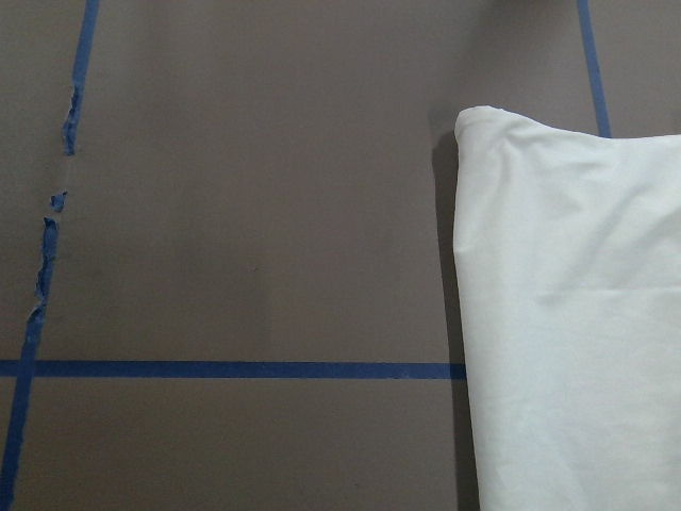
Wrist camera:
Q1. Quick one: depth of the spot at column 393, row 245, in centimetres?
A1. roughly 34.0 centimetres

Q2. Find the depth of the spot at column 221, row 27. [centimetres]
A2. roughly 37.9 centimetres

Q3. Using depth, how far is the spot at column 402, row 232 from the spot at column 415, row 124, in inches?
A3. roughly 3.4 inches

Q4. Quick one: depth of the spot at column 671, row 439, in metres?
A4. roughly 0.313 metres

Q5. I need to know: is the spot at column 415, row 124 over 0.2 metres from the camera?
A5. yes

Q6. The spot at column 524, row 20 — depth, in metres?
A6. roughly 0.408 metres

